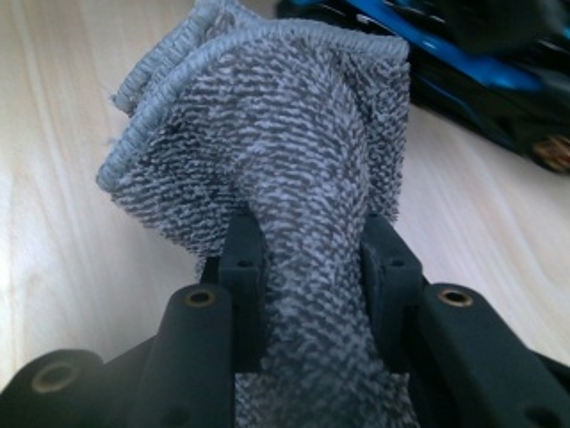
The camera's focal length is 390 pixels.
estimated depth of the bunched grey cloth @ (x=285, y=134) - 79 mm
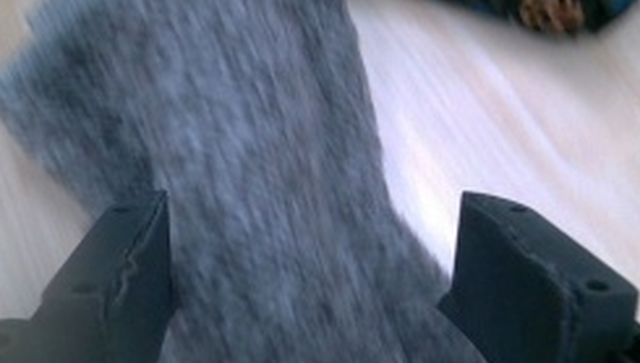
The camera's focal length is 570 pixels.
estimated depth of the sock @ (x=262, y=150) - 116 mm
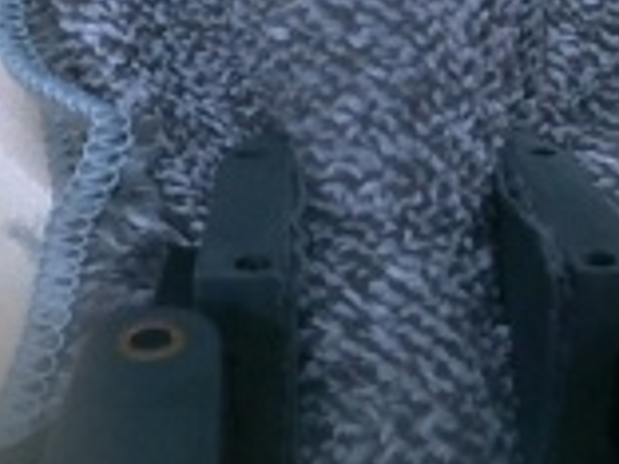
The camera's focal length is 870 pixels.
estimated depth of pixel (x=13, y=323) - 112 mm
